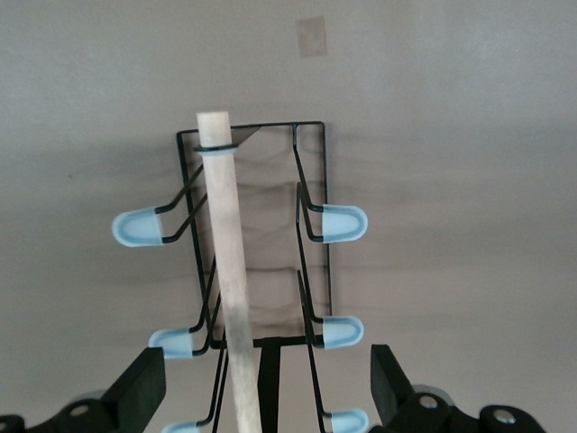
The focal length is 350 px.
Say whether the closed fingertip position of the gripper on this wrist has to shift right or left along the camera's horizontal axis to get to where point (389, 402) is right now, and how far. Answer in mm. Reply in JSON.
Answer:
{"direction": "right", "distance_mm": 44}

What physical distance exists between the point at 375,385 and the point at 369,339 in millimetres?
257

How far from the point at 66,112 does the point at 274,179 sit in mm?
194

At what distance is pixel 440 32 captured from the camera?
0.292 metres

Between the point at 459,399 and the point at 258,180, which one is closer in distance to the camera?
the point at 258,180

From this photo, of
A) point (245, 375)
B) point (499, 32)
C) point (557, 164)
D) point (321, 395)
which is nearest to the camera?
point (245, 375)

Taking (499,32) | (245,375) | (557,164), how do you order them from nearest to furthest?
(245,375) → (499,32) → (557,164)

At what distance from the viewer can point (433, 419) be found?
9.6 cm

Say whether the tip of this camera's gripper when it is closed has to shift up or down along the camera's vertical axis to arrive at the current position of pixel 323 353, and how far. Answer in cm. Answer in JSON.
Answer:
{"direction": "down", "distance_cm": 8.5}

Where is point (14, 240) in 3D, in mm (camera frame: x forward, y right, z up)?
(343, -274, -20)

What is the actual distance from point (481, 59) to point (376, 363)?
285 mm

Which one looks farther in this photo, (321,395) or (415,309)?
(321,395)

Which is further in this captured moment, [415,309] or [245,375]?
[415,309]

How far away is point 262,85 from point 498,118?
214 mm

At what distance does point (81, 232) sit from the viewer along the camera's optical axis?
34.1 centimetres

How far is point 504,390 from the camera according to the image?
0.406m

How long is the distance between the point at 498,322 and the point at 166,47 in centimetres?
42.9

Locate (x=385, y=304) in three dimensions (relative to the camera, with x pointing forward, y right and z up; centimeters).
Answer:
(37.0, 10.0, -8.9)

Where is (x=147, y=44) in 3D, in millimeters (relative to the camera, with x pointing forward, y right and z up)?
(292, -121, 148)

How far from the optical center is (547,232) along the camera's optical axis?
0.348 meters

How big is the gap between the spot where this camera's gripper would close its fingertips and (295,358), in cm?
24.3

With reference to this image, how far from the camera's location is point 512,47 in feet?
0.971

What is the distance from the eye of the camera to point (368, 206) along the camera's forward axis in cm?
33.7

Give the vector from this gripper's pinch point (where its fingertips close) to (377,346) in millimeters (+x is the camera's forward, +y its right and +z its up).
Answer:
(-20, 46, 10)

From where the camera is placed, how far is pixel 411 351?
1.274ft

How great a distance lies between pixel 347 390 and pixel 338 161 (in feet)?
0.869

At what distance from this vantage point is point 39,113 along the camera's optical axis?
12.08 inches
